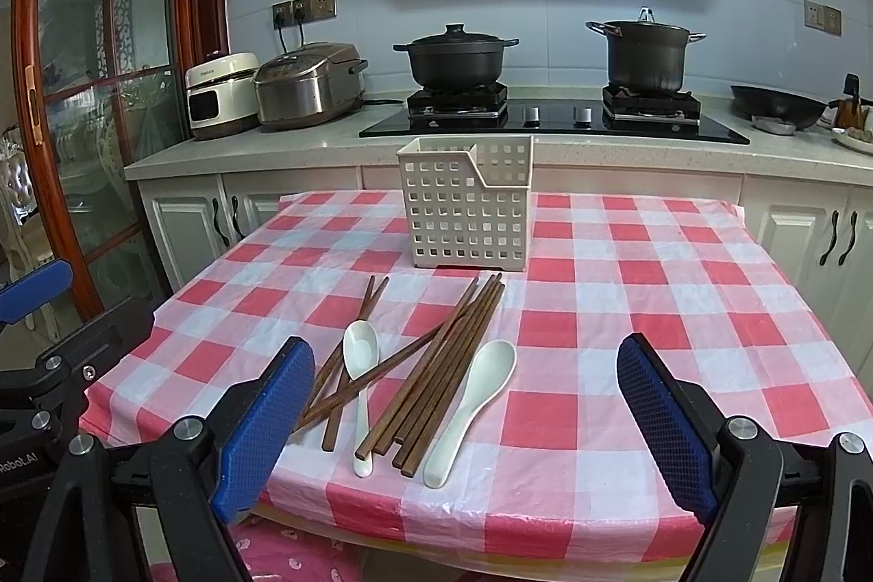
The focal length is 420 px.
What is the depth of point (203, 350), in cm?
37.7
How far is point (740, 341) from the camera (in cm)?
34.3
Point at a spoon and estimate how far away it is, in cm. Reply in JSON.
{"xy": [475, 406], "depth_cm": 30.1}
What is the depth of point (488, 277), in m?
0.475
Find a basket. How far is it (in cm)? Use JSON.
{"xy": [467, 203], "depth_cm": 47.1}
